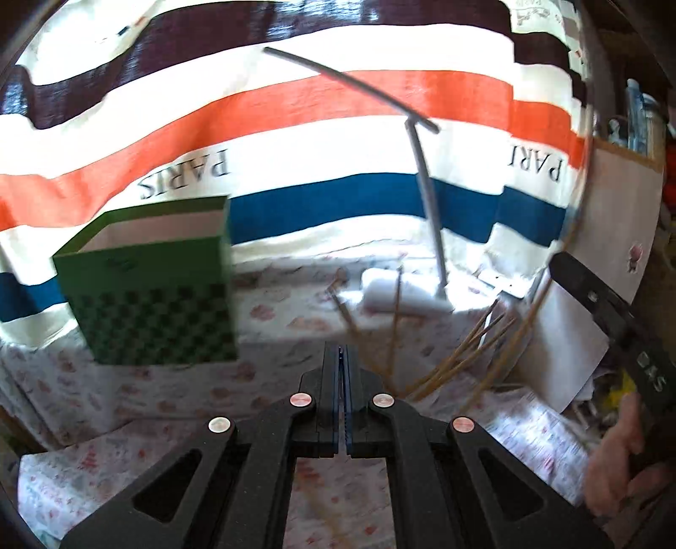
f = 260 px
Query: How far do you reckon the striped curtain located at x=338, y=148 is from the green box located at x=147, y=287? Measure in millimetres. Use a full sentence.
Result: From the striped curtain located at x=338, y=148 to the green box located at x=147, y=287 it is 259 millimetres.
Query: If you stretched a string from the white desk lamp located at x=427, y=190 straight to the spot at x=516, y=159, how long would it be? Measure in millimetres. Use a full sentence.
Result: The white desk lamp located at x=427, y=190 and the spot at x=516, y=159 sit about 176 millimetres from each other.
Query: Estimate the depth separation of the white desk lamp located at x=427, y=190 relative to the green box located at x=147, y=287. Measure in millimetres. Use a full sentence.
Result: The depth offset of the white desk lamp located at x=427, y=190 relative to the green box located at x=147, y=287 is 112 millimetres.
